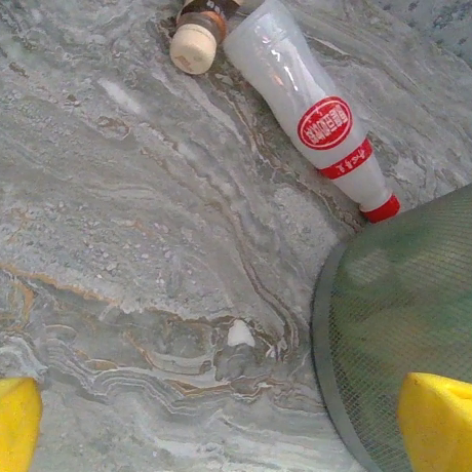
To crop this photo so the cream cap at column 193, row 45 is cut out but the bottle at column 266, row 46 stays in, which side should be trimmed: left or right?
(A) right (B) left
B
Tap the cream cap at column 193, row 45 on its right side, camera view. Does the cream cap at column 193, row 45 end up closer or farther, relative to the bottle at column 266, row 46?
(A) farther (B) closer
A
